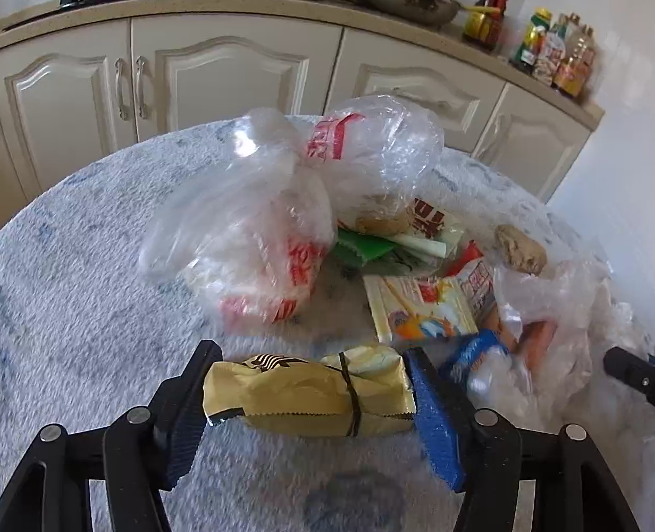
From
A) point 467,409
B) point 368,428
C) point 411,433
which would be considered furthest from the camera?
point 411,433

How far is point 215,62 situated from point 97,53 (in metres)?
0.245

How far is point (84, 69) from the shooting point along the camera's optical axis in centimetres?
43.8

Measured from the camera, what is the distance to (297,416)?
0.302ft

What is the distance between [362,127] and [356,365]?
4.31 inches

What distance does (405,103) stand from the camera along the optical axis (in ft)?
0.494

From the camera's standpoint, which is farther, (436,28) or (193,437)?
(436,28)

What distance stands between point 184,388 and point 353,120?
5.41 inches

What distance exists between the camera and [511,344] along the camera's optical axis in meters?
0.132

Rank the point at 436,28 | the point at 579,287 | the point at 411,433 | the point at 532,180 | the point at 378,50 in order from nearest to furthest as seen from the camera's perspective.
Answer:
the point at 411,433
the point at 579,287
the point at 378,50
the point at 436,28
the point at 532,180

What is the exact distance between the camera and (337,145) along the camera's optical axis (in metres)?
0.152

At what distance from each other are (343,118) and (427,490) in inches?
6.70

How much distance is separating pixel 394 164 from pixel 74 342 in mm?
166

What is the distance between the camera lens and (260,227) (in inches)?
4.48

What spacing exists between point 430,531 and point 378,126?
0.179m

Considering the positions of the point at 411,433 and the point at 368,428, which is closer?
the point at 368,428

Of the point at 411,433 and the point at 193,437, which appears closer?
the point at 193,437

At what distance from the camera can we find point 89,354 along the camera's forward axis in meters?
0.108

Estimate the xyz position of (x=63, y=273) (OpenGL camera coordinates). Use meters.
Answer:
(-0.130, -0.004, -0.127)

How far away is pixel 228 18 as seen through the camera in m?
0.452

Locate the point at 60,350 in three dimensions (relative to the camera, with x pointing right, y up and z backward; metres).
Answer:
(-0.112, -0.036, -0.104)

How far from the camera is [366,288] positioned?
0.137m

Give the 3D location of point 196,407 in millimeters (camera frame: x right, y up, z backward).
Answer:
(-36, -40, -82)
